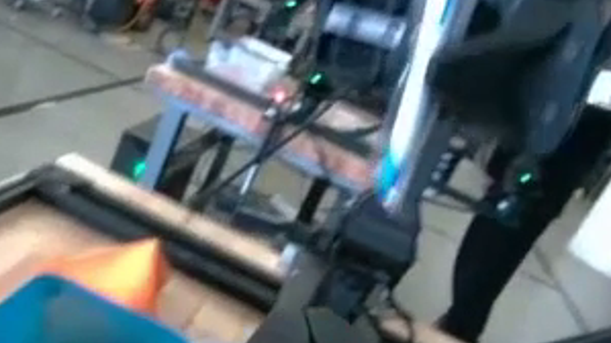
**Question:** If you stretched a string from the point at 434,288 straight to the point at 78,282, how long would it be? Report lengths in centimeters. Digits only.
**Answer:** 325

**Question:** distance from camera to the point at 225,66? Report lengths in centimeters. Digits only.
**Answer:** 207

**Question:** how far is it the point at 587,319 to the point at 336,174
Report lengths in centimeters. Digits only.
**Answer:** 317

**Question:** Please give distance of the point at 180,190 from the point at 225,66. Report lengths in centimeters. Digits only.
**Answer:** 59

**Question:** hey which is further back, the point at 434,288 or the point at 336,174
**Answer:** point at 434,288

